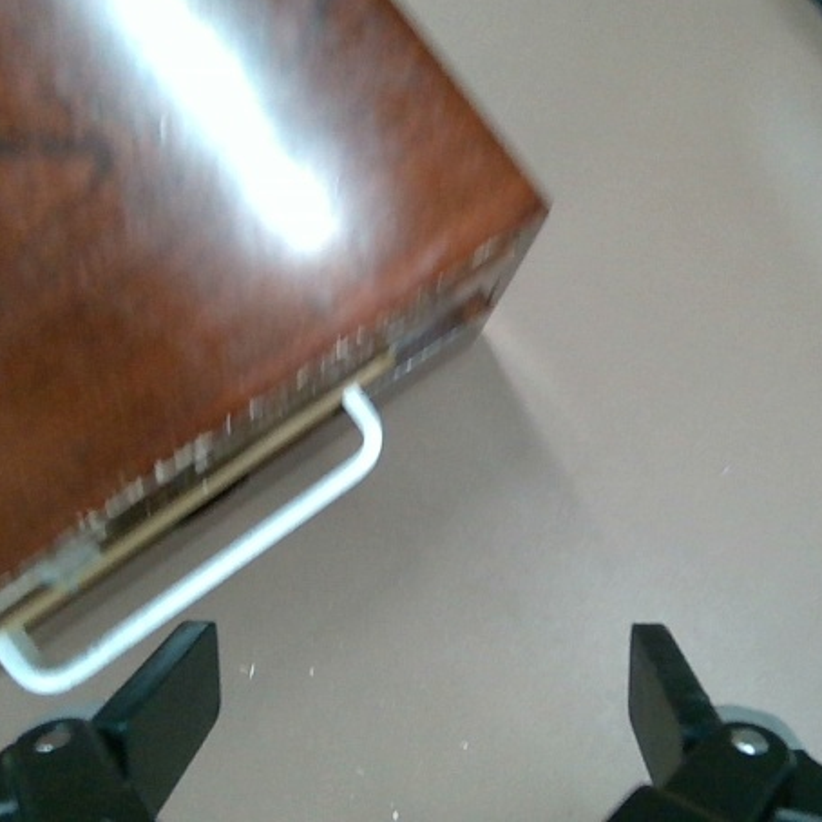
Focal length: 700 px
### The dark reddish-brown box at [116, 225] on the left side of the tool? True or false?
true

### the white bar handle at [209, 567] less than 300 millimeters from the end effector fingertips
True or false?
true

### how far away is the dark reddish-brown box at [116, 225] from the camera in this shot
226 millimeters

